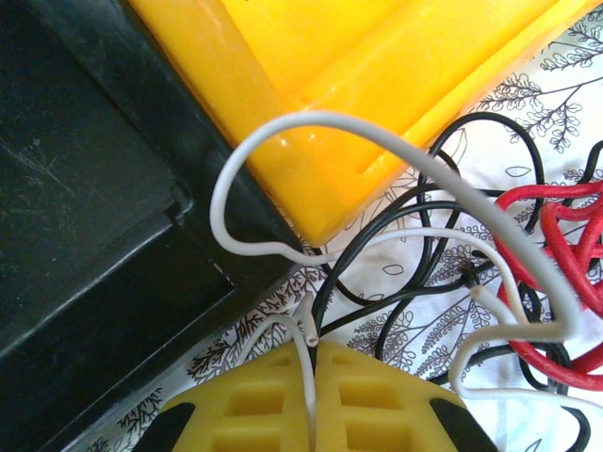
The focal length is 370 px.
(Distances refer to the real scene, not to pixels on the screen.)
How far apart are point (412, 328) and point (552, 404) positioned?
0.120 ft

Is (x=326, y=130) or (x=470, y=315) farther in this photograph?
(x=470, y=315)

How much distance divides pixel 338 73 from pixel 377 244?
5.1cm

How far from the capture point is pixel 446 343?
0.310 feet

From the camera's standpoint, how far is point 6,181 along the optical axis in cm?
11.6

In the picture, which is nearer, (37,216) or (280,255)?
(280,255)

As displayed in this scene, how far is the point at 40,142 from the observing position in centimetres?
11.9

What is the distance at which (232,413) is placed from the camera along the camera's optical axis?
6.6 cm

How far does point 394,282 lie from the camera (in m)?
0.100

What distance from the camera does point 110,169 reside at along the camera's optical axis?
4.47 inches

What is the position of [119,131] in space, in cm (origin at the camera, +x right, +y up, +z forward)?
(-6.0, 3.1, 11.8)

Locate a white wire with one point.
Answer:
[311, 386]

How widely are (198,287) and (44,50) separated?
0.122 m

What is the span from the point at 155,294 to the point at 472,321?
78 millimetres

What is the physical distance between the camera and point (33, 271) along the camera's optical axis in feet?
0.347

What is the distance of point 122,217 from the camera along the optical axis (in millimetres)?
109

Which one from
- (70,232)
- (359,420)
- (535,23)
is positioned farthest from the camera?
(70,232)

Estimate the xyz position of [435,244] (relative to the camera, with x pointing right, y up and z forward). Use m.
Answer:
(0.036, -0.005, 0.101)
